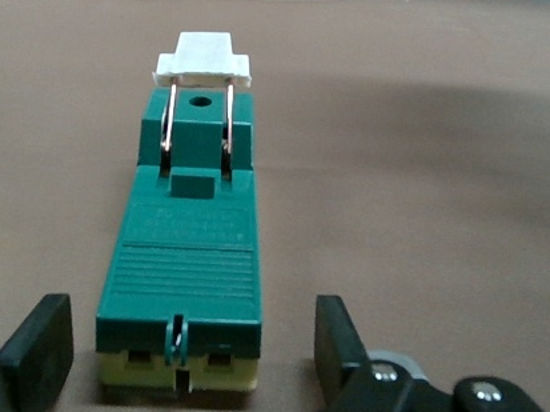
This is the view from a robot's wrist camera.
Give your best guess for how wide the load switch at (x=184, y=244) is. About 4.3 centimetres, judging by the image.
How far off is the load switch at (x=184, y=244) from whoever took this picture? It's 15.5 centimetres away.
